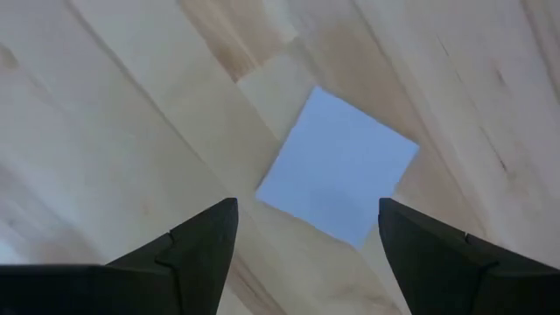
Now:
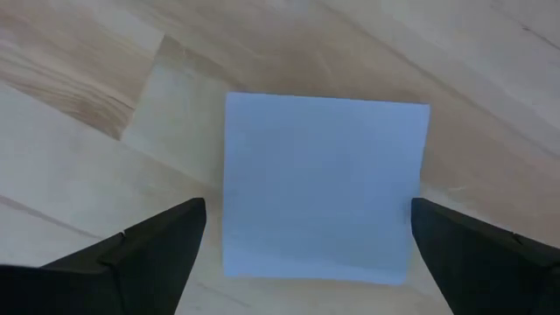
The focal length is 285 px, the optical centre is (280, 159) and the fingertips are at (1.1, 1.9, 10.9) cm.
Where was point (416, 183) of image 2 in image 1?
[391, 188]
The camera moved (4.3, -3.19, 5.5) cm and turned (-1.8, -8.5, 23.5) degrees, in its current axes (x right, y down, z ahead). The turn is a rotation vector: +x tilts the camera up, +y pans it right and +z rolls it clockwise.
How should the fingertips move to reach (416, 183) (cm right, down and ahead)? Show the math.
In image 1: (391, 188)
Lens distortion: small
With the camera's turn undone = (391, 188) rotated by (1.8, 8.5, -23.5) degrees = (443, 122)
Parallax in y = 122 - 183 = -61 px
Pixels from centre = 122 - 159 = -37 px
Depth = (focal length * move down - pixels from centre * move ahead) / parallax = (285 * (-3.19) - (-37) * 5.5) / (-61) = (-909.15 - (-203.5)) / (-61) = -705.65 / (-61) = 11.6 cm
Right of the camera = (x - centre x) * depth / focal length = (416 - 280) * 11.6 / 285 = 5.5 cm
Down from the camera = (y - centre y) * depth / focal length = (183 - 159) * 11.6 / 285 = 1.0 cm
From the fingertips = (right, down, depth) - fingertips = (5.5, 1.0, 11.6) - (1.1, 1.9, 10.9) = (4.4, -0.9, 0.7) cm
Between the fingers? maybe
